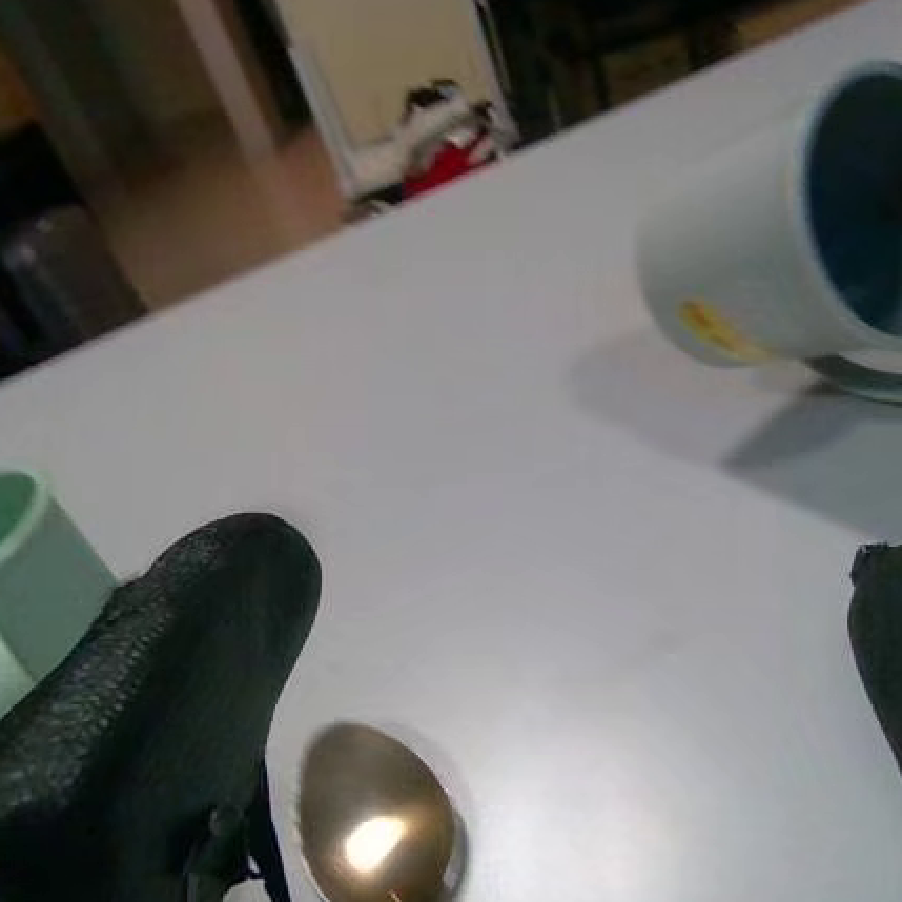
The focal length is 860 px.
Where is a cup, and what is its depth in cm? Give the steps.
Position in the image: (789, 253)
Endpoints: (787, 358), (847, 74)
Size in the image = √((847 − 787)² + (358 − 74)²) = 290 px
Physical size ≈ 8.2 cm
Distance from the camera = focal length × physical size ÷ size in the image = 860 × 8.2 ÷ 290 = 24.3 cm
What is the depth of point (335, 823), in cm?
21.5
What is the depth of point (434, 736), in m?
0.245
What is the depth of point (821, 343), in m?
0.255
